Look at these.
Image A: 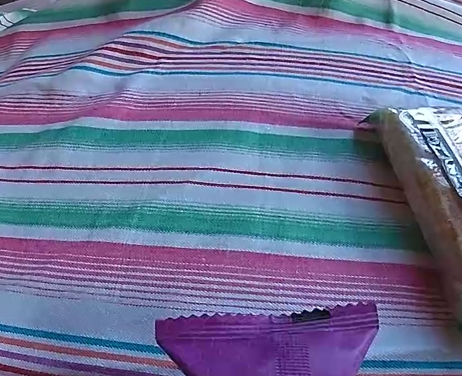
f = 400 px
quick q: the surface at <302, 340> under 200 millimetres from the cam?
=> yes
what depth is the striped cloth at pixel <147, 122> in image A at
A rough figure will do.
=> Close to 193 millimetres.
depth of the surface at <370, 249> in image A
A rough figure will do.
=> The camera is 145 millimetres from the surface at <370, 249> in image A.
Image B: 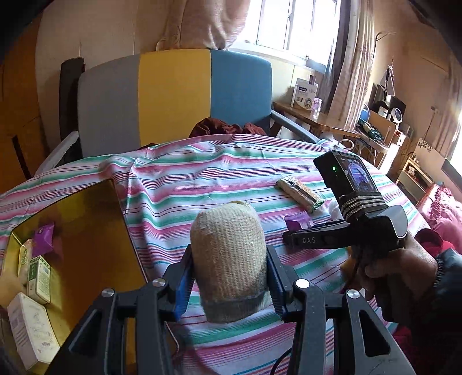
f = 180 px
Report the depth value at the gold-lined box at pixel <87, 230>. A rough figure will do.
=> 226 millimetres or so.
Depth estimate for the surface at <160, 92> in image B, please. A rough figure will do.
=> Roughly 715 millimetres from the viewpoint.
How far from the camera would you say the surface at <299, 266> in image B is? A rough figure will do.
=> Around 233 millimetres.
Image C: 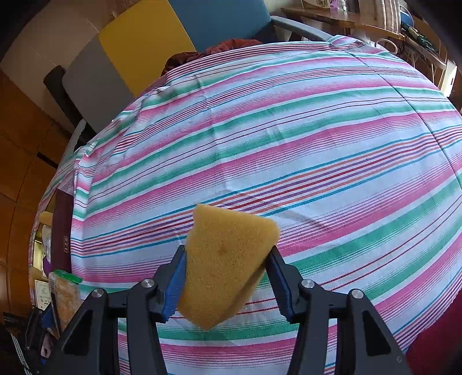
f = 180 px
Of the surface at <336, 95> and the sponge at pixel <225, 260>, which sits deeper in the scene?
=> The surface at <336, 95> is further away.
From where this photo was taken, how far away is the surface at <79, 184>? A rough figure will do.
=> Somewhere near 280 millimetres.
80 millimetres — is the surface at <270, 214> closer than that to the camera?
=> no
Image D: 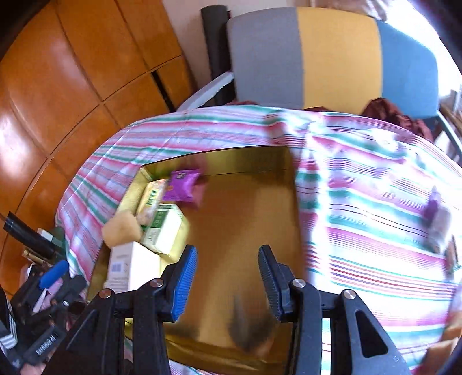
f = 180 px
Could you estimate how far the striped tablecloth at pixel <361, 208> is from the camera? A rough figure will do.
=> The striped tablecloth at pixel <361, 208> sits about 200 millimetres away.
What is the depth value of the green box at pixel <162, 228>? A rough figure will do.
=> The camera is 235 millimetres from the green box at pixel <162, 228>.
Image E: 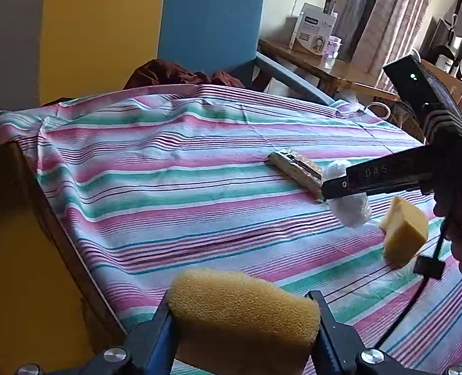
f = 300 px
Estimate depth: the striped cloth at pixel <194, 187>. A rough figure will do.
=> Its depth is about 344 millimetres.
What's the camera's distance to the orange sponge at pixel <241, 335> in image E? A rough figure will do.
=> 94 millimetres from the camera.
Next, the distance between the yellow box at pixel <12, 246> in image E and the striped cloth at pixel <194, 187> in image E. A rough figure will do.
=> That's roughly 206 millimetres.
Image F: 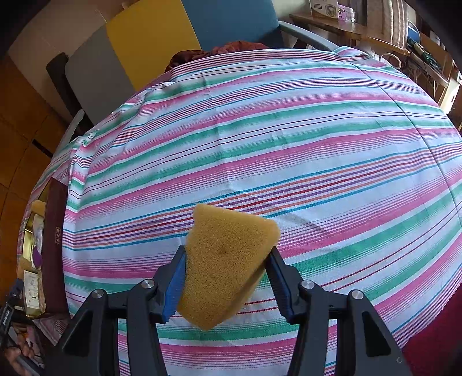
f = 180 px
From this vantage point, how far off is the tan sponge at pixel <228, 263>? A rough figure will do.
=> 100 millimetres.
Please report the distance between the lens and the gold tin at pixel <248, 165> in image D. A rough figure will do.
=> The camera is 279 millimetres from the gold tin at pixel <248, 165> in image D.
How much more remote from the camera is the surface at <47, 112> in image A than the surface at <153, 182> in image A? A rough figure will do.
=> Looks like 36 millimetres.
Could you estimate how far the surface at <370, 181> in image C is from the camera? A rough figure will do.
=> I'd say 131 millimetres.
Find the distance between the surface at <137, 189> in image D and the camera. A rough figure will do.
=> Maybe 305 millimetres.
